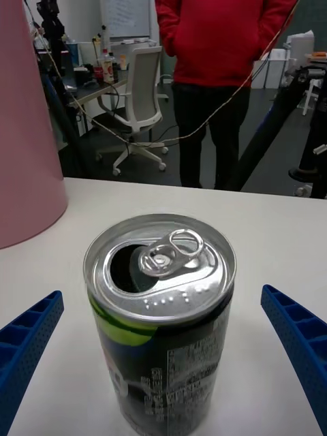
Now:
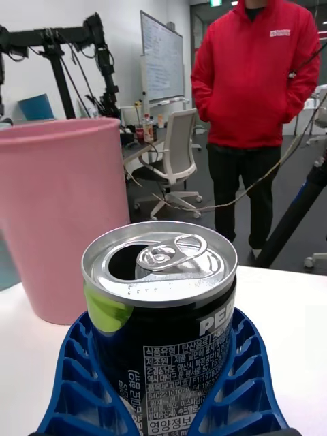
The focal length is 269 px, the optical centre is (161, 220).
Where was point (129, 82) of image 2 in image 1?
[86, 12]
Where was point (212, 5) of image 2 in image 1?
out of view
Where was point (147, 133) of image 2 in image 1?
[106, 72]
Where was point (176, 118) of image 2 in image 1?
[138, 55]
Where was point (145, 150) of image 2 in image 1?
[105, 92]
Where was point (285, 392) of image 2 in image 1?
[235, 316]
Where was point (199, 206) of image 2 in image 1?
[164, 157]
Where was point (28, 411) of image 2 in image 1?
out of view
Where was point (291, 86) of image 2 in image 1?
[263, 16]
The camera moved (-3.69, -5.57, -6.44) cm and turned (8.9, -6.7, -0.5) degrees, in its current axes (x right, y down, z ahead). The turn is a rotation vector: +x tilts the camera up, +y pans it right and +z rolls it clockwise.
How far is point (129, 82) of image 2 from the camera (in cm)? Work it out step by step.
In image 1: (86, 12)
Lens distortion: too large to triangulate
Estimated depth ≈ 325.5 cm
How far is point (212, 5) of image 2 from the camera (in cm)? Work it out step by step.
In image 1: out of view, so can't triangulate
Estimated depth ≈ 550.9 cm
